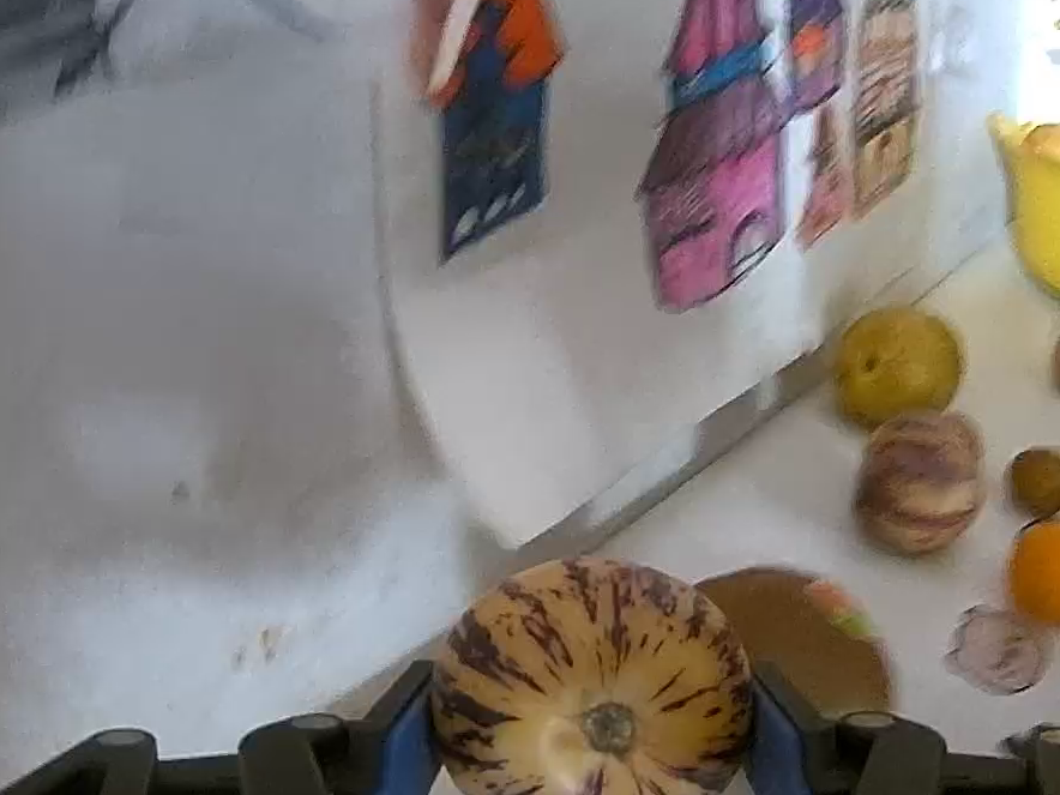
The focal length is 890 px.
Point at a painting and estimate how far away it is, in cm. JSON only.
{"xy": [712, 186], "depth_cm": 28.3}
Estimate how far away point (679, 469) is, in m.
0.334
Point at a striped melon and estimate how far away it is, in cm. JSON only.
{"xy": [592, 688], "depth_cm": 12.6}
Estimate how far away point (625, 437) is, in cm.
26.5
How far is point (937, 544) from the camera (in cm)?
29.0
